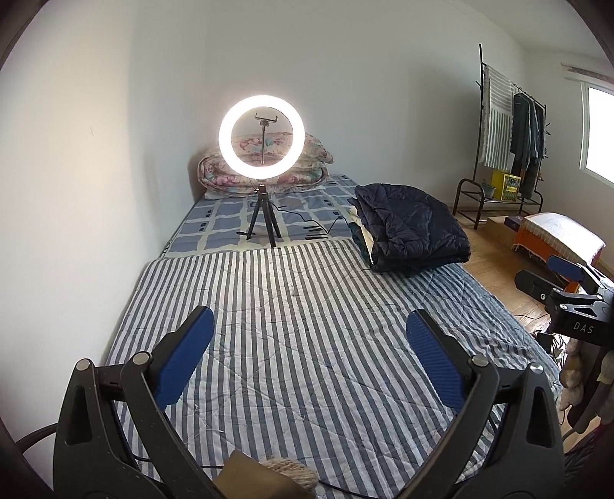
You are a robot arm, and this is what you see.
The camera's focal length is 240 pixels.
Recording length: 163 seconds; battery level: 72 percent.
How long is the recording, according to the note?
163 seconds
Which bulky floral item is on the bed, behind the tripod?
Folded floral bedding
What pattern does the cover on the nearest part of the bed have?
It has dark and light stripes.
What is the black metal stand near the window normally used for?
Hanging clothes
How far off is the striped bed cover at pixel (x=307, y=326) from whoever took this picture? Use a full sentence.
In camera coordinates, the striped bed cover at pixel (x=307, y=326) has a depth of 46.9 centimeters.
